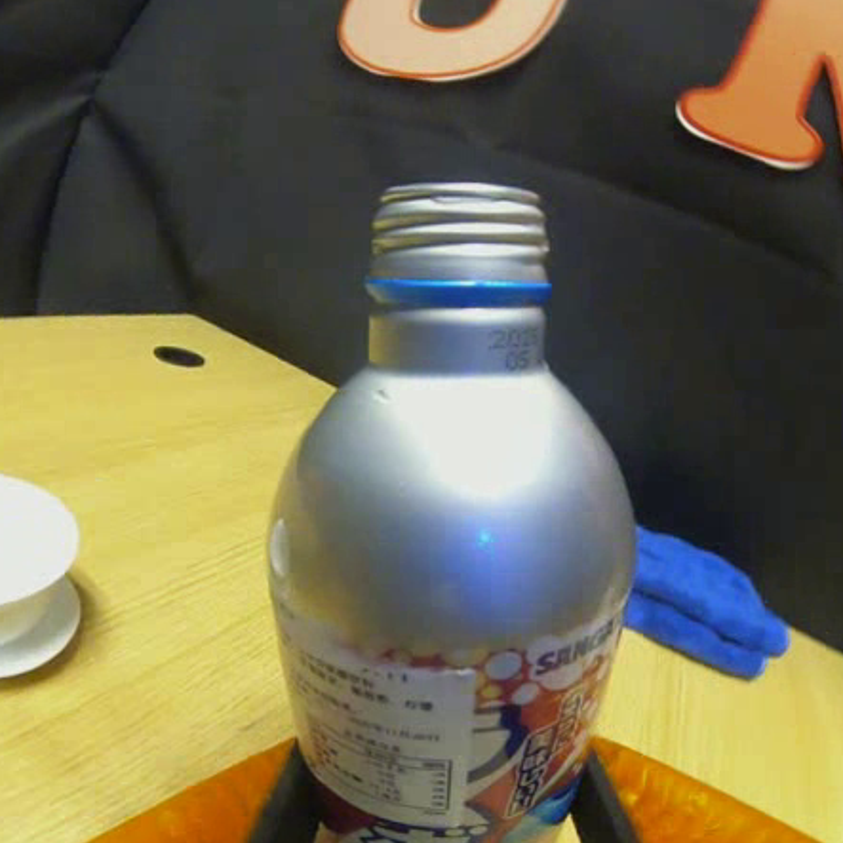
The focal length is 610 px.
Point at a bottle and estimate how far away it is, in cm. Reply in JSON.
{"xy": [451, 529], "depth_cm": 7.4}
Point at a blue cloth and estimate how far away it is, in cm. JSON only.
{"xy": [697, 611], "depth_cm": 37.2}
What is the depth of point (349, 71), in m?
0.443
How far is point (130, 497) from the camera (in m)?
0.356
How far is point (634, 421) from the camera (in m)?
0.438
